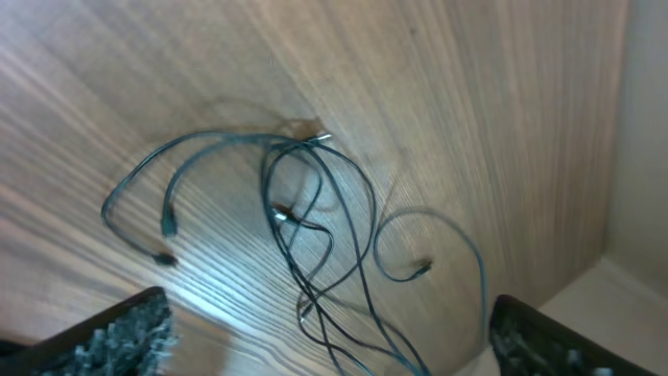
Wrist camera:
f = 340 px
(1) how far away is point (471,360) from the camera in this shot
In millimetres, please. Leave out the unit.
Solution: 822
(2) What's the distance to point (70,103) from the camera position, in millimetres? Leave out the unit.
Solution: 233
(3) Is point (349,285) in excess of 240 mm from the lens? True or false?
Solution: true
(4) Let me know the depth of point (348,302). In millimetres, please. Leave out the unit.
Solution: 490
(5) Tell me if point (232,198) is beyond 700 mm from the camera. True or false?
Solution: false
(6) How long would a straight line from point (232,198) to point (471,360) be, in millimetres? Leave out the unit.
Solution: 777
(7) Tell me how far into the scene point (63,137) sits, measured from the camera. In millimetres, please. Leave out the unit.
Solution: 242
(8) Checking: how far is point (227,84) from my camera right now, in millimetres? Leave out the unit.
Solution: 268
